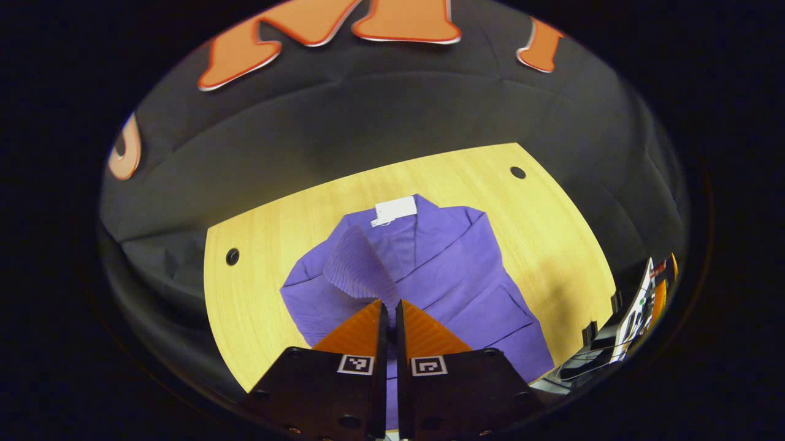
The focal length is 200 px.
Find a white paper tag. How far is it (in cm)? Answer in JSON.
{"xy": [394, 210], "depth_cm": 43.3}
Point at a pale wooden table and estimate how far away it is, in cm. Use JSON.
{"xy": [552, 220], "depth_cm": 39.6}
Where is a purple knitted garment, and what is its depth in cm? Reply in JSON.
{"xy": [429, 275], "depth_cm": 35.2}
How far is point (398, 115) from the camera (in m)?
0.352
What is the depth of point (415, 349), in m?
0.080
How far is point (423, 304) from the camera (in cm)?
32.1
